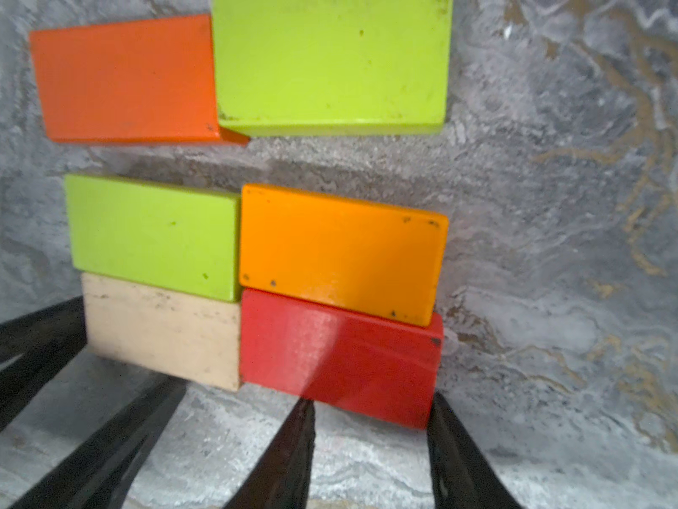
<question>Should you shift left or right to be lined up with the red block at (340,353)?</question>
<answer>left</answer>
